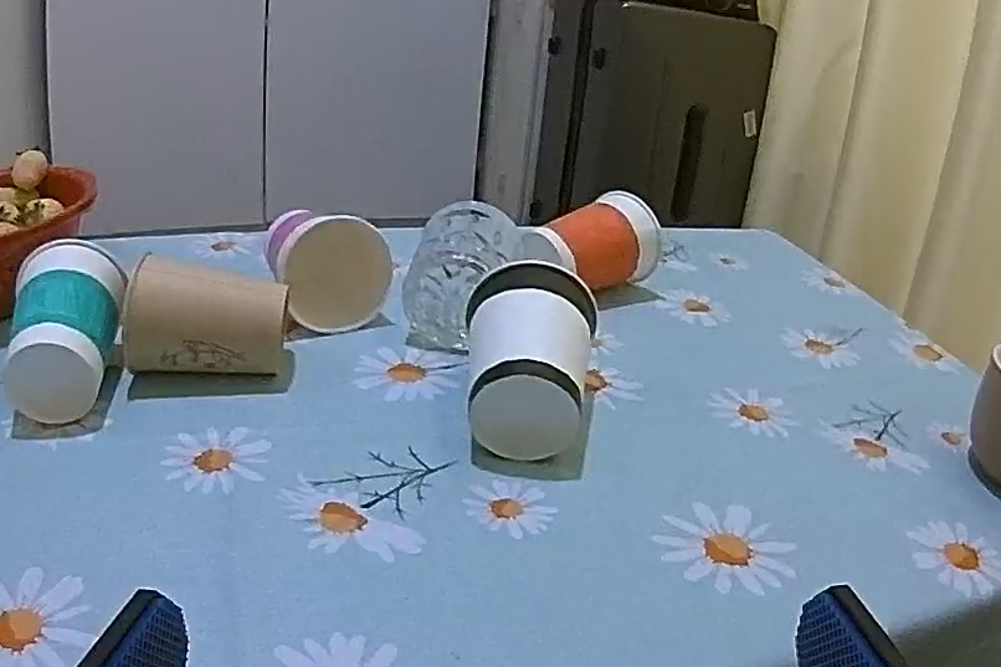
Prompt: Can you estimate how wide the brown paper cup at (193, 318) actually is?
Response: About 5.5 cm.

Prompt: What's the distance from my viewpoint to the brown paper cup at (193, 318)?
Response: Depth: 38.6 cm.

